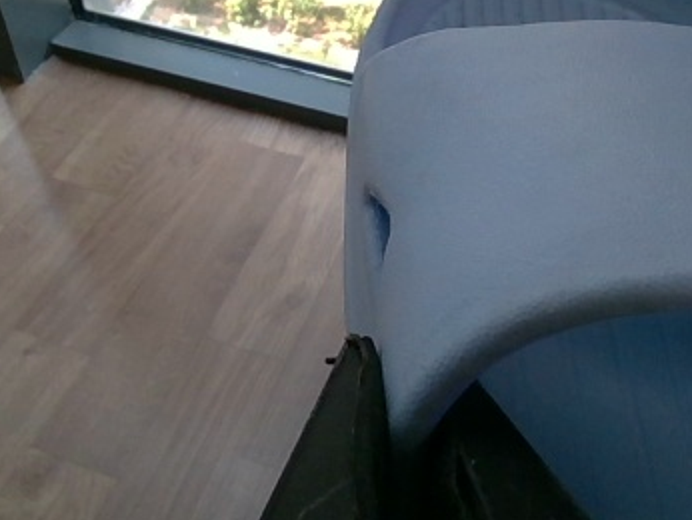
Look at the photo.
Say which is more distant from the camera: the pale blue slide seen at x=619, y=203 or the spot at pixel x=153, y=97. the spot at pixel x=153, y=97
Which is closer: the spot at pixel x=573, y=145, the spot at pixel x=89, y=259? the spot at pixel x=573, y=145
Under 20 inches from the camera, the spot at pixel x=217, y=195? no
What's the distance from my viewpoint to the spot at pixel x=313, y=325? 37.5 inches
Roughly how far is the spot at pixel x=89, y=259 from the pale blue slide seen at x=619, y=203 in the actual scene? 39.1 inches
